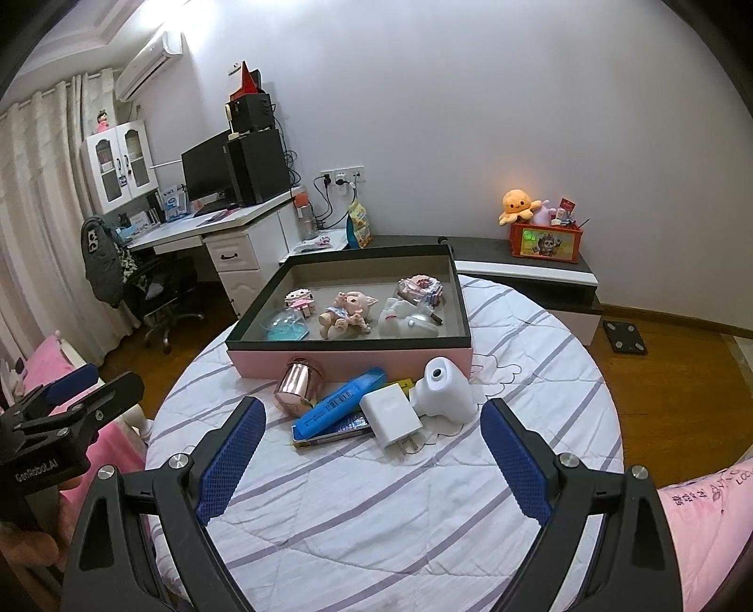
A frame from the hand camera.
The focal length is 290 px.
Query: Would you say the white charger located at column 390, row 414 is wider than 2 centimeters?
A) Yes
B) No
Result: A
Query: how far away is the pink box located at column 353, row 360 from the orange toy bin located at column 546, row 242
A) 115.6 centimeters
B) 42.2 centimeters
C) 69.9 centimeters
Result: A
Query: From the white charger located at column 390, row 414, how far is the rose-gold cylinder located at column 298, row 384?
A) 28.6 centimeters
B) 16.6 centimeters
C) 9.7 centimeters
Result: C
